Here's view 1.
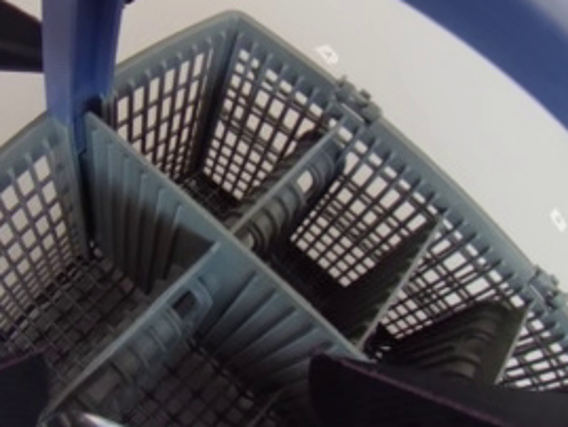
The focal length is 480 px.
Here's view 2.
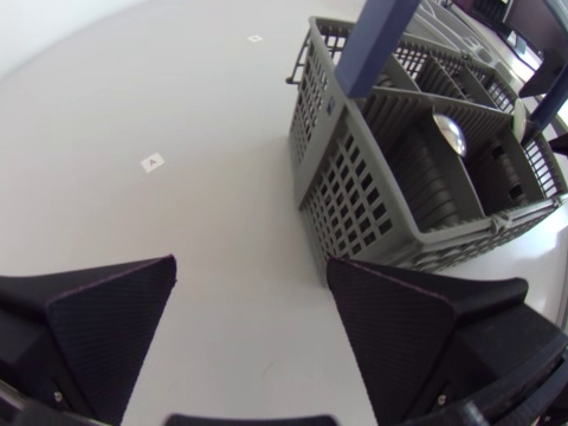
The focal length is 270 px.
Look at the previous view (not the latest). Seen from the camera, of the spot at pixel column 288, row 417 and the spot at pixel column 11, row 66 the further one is the spot at pixel column 288, row 417.
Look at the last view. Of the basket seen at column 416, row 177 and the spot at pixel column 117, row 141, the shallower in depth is the basket seen at column 416, row 177.
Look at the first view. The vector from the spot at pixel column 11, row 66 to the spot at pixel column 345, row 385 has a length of 12 cm.
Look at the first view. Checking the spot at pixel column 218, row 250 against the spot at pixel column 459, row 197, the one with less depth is the spot at pixel column 218, row 250.
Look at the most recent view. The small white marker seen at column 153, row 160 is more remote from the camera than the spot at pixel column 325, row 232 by 4 cm.
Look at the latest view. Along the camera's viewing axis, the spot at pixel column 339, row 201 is 15 cm out.
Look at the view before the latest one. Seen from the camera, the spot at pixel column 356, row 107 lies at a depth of 18 cm.
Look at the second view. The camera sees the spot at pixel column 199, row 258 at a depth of 18 cm.
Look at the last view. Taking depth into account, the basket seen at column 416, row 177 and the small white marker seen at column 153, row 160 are 21 cm apart.
